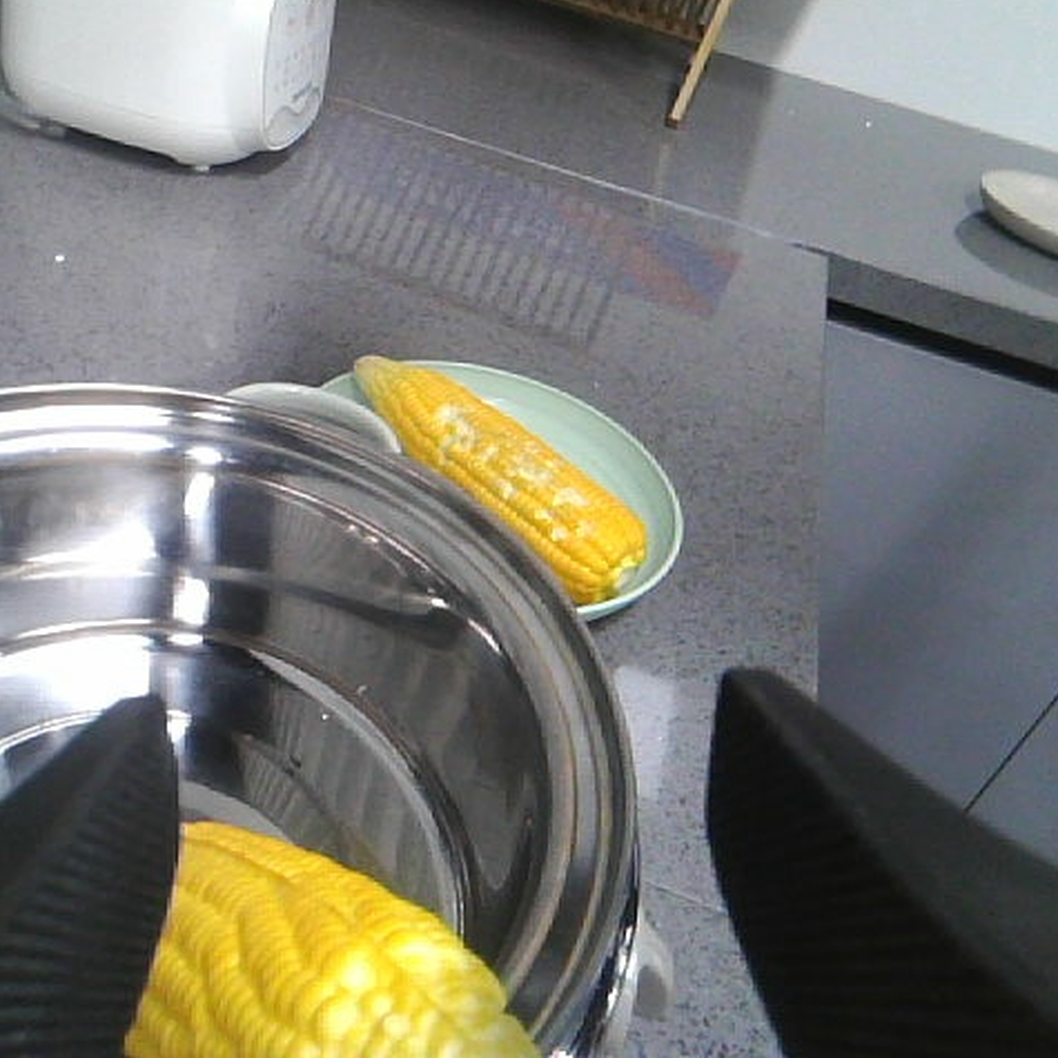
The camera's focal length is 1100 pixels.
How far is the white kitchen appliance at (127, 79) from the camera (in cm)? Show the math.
True size ~ 22.5 cm
Endpoints: (7, 79), (324, 79)
Apparent size = 324 - 7 = 317 px
Distance from the camera = focal length * true size / apparent size = 1100 * 22.5 / 317 = 78.1 cm
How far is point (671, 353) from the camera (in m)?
0.737
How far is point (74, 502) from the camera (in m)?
0.332
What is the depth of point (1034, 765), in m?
1.156
